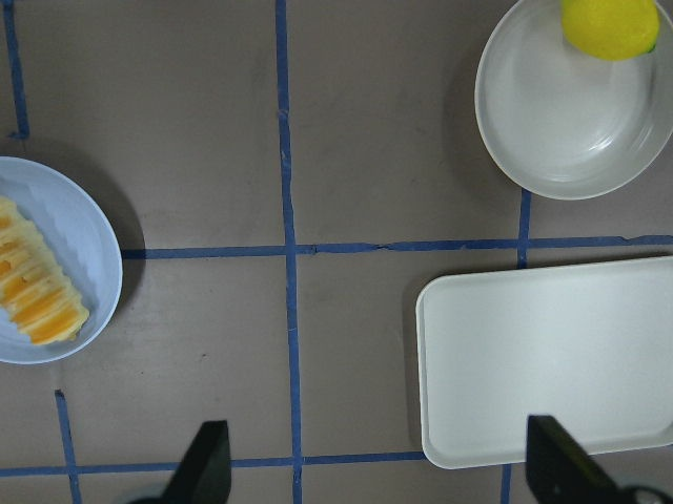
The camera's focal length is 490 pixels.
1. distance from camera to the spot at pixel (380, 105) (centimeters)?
46.9 cm
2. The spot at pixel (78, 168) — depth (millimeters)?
467 mm
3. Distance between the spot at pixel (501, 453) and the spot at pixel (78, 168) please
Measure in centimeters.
54.0 cm
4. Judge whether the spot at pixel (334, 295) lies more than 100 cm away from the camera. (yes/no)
No
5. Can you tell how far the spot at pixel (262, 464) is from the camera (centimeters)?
54.3 cm
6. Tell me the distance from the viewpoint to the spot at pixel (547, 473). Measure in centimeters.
13.1 cm
